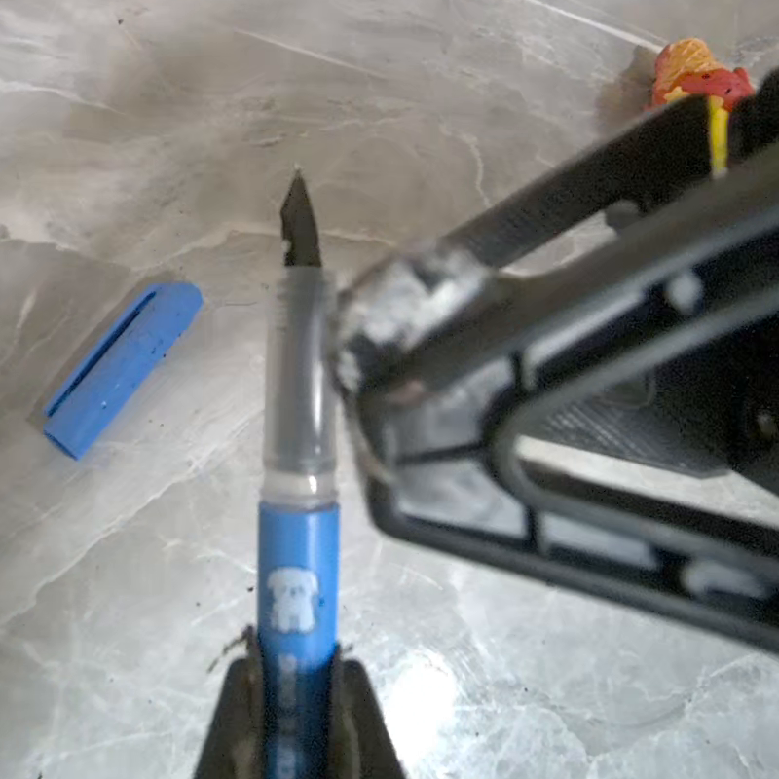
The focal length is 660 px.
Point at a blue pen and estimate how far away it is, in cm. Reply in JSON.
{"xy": [299, 514], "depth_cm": 9.0}
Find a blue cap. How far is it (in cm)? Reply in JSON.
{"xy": [97, 389], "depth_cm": 18.3}
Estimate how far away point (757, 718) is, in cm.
23.5
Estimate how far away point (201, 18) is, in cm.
24.3
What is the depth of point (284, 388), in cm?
9.3
